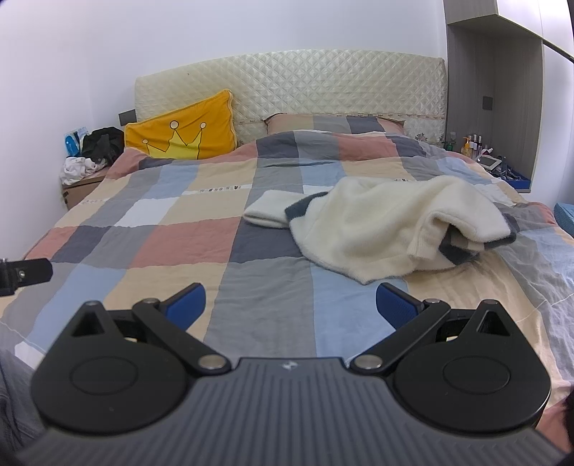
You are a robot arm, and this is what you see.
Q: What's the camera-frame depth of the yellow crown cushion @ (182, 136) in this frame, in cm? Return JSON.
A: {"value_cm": 116.3}
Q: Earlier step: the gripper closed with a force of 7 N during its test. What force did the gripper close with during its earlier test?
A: 7 N
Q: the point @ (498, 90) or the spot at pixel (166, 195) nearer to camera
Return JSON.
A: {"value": "spot at pixel (166, 195)"}
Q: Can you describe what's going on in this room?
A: A bedroom with a large bed is seen from behind a dark two-fingered gripper. A pale fleecy garment lies spread out on the bedding, with pillows against the headboard. Small items are gathered on surfaces on both sides of the bed.
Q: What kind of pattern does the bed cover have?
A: Multicoloured checks or patchwork blocks
